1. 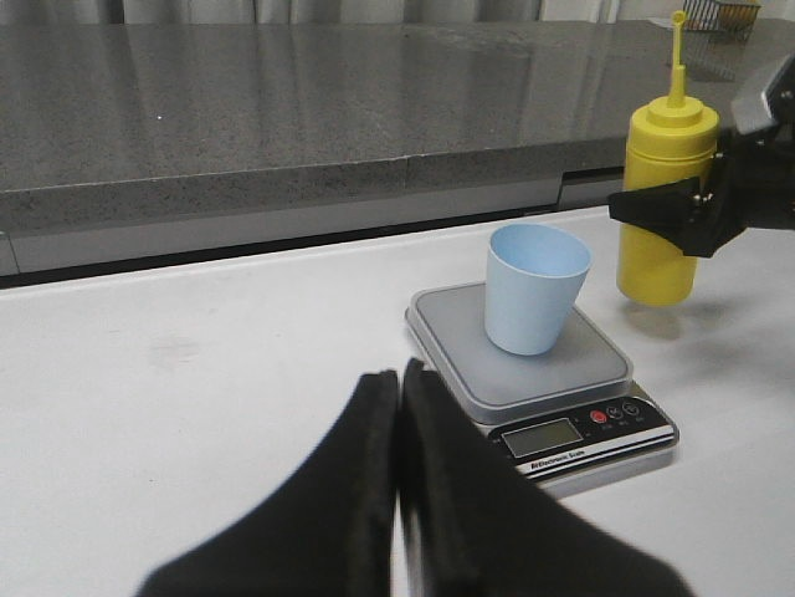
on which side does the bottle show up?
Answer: right
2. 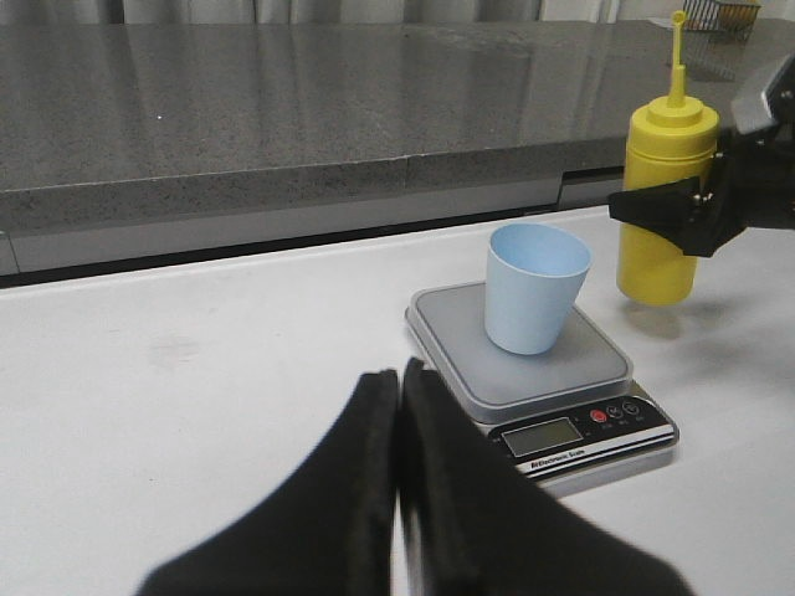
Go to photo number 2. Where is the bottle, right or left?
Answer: right
